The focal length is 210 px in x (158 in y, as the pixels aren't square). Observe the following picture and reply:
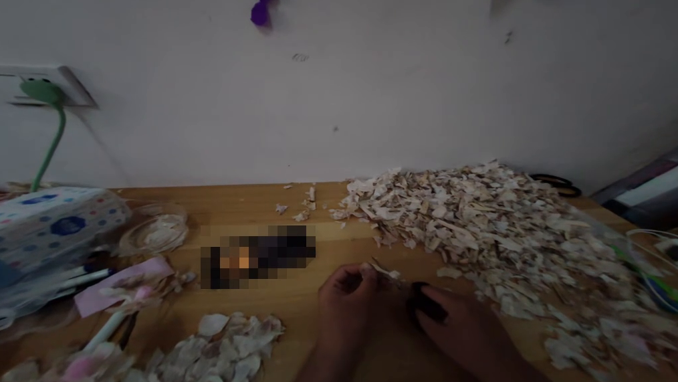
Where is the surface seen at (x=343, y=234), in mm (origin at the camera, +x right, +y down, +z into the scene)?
(8, 107, 421)

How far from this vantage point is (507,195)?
18.66 inches

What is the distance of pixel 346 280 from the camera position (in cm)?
31.1

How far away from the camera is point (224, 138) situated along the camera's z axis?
48.1 cm

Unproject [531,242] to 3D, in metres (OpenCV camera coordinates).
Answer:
(0.340, 0.118, 0.411)

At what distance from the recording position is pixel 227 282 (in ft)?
1.144

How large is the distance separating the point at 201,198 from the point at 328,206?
10.90 inches

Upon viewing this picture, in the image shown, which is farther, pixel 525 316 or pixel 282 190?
pixel 282 190

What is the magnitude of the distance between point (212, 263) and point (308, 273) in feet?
0.493

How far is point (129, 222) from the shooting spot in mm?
368

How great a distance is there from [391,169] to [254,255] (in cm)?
37.1

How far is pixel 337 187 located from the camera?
0.527 m

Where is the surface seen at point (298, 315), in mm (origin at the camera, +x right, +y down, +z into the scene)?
(-56, 218, 309)

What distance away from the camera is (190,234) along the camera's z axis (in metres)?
0.384

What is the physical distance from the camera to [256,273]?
1.186 feet

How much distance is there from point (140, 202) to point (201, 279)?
0.856 ft

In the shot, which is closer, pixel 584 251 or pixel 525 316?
pixel 525 316

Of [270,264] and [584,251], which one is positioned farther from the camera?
[584,251]

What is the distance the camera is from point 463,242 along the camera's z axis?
392 mm

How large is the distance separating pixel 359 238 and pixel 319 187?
0.612 feet

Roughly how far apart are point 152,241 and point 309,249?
27.1 cm
